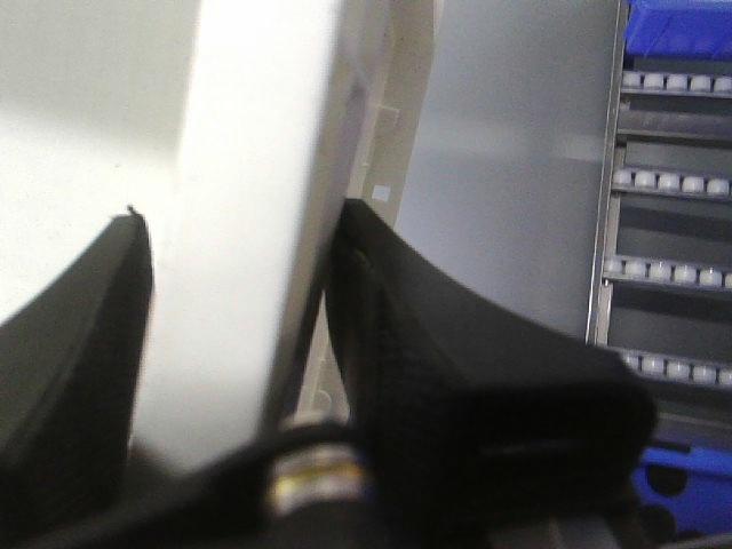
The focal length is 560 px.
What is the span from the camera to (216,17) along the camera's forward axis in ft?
0.254

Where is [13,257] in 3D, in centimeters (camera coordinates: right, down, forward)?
(-16.5, 0.1, 26.6)

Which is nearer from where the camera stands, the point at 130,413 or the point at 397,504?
the point at 397,504

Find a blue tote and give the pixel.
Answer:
[681, 22]

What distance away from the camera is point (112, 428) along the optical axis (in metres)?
0.087

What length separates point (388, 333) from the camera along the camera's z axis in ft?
0.262

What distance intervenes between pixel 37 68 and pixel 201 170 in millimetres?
252

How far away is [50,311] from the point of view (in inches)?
3.16

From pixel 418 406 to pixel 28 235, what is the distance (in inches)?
10.14

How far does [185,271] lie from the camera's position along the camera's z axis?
8.1cm

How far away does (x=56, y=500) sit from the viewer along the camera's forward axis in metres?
0.066

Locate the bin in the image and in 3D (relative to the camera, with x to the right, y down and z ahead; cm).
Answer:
(252, 149), at (-1.6, -1.5, 8.0)

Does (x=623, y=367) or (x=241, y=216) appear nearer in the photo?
(x=623, y=367)

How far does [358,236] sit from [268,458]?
5.4 cm

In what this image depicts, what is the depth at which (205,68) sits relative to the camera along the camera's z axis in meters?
0.078

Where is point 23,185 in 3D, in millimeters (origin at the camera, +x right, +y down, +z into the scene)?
(-161, -33, 267)

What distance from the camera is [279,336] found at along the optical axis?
83 millimetres

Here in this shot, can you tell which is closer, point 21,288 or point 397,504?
point 397,504
